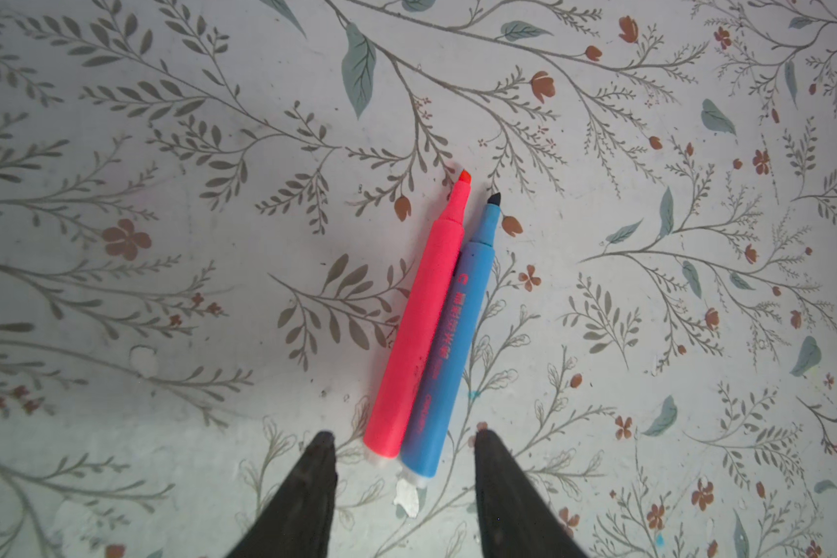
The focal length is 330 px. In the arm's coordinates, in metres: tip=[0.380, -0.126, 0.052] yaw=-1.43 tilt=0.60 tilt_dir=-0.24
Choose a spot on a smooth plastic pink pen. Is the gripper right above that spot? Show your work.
Smooth plastic pink pen: at (413, 321)
Where the gripper would land: (381, 405)
Gap right in the picture: about 0.013 m
Gap up in the picture: about 0.030 m
Picture right, in the arm's axes = (cos(yaw), sin(yaw)) = (cos(-1.43), sin(-1.43)) = (0.140, -0.990)
Picture up, in the arm's axes = (-sin(yaw), cos(yaw)) = (0.990, 0.140)
Move = gap right * picture right + gap up * picture up = 0.013 * (0.140, -0.990) + 0.030 * (0.990, 0.140) = (0.032, -0.009) m
Goal = tip + move = (0.380, -0.126) + (0.032, -0.009) = (0.412, -0.135) m
Distance to move = sqrt(0.032^2 + (-0.009)^2) = 0.033 m
Lined up (within 0.02 m)? 0.033 >= 0.02, so no
